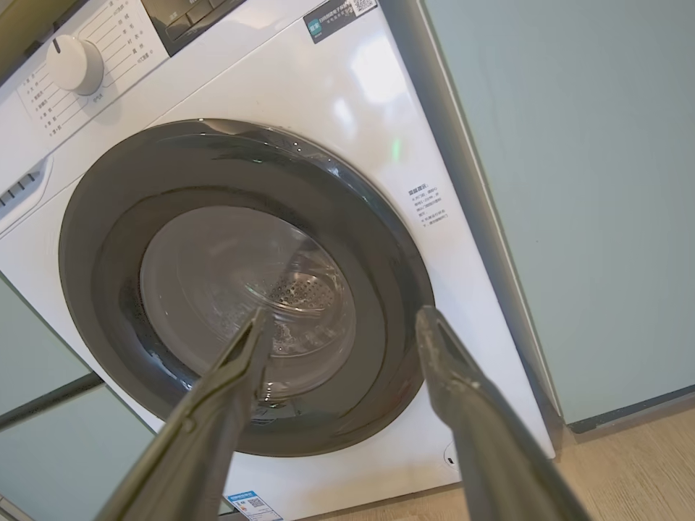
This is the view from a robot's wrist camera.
Q1. Checking: how far is the surface at x=629, y=82 from my camera right now (cm)? No need to be exact.
A1. 36 centimeters

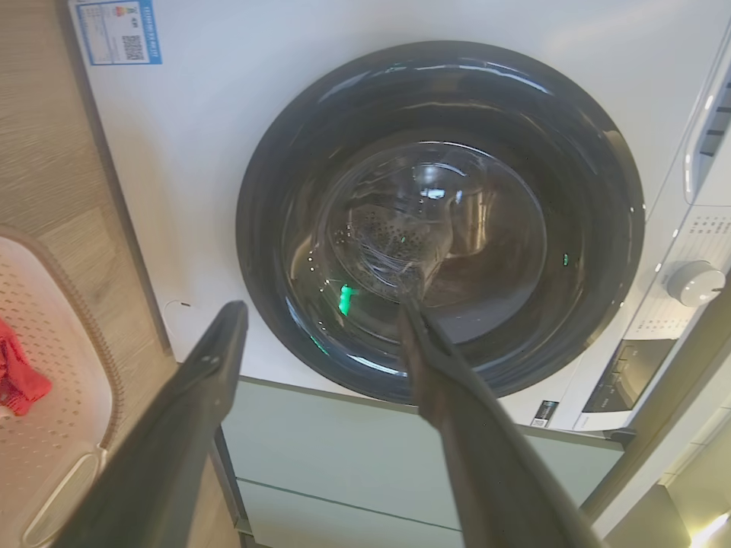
Q2. Checking: how far is the surface at x=77, y=49 from my camera right now (cm)? No need to be exact.
A2. 43 centimeters

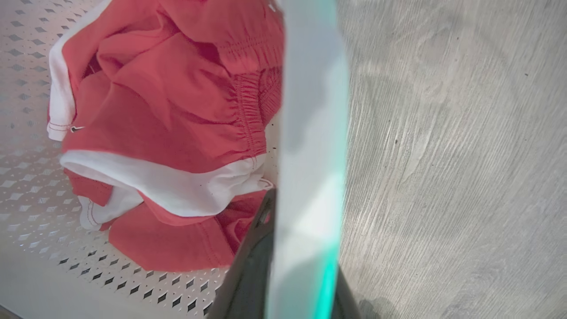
Q3. Checking: how far is the surface at x=477, y=237 from my camera right now (cm)? No need to be exact.
A3. 24 centimeters

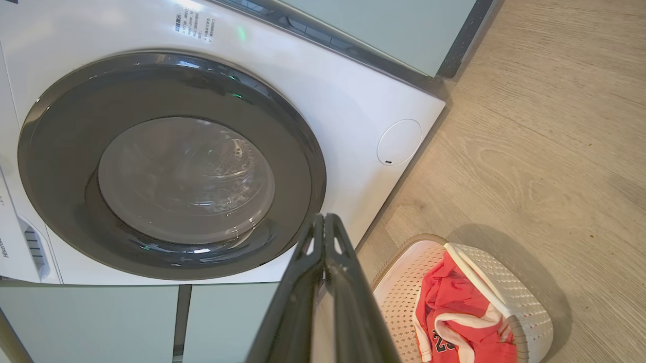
Q4. Checking: how far is the surface at x=76, y=200 from my camera right now (cm)? No need to be exact.
A4. 41 centimeters

